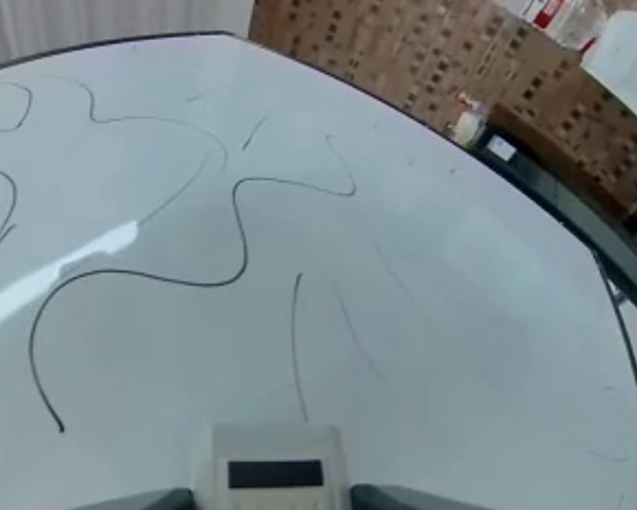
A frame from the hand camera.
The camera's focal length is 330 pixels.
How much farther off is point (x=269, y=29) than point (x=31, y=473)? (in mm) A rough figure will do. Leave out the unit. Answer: 1835
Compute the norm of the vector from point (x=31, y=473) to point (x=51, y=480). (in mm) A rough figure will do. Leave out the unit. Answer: 9
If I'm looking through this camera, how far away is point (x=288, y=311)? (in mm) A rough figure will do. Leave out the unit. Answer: 191
